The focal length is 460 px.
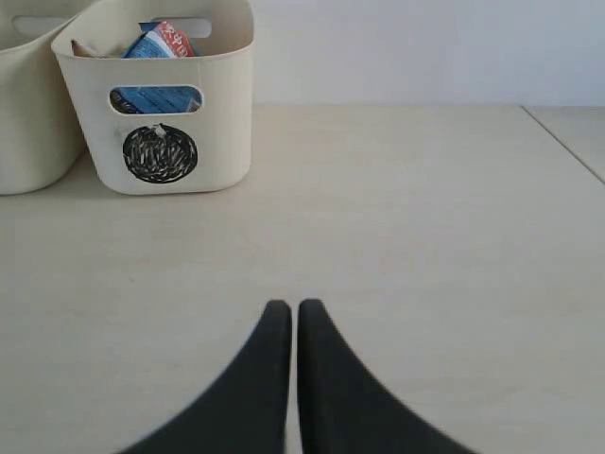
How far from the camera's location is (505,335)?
335mm

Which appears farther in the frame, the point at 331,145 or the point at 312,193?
the point at 331,145

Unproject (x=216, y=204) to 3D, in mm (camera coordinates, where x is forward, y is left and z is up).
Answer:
(463, 85, 3)

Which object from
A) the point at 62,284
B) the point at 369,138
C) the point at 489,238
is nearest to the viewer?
the point at 62,284

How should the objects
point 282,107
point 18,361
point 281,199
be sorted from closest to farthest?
point 18,361
point 281,199
point 282,107

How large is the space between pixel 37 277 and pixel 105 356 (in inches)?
4.30

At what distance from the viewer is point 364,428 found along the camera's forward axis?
0.065 m

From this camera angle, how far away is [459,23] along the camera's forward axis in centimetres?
59.8

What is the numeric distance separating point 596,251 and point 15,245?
1.663 feet

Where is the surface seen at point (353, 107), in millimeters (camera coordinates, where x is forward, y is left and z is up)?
(666, -74, 143)

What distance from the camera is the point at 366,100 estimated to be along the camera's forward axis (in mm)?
662

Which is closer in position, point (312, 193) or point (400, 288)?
point (400, 288)

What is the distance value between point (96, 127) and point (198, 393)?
257 mm

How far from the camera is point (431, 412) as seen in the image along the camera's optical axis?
286 mm

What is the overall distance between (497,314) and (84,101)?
0.380m

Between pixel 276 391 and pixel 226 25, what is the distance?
567 millimetres

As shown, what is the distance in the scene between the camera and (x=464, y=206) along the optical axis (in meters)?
0.466

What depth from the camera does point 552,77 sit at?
25.32 inches

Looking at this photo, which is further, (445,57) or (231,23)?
(445,57)

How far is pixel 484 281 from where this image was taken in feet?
1.246

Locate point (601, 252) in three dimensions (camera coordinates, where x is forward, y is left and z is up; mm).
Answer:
(411, -263, -39)

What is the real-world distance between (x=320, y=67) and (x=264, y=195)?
24.2 centimetres

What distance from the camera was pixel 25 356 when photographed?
315 millimetres
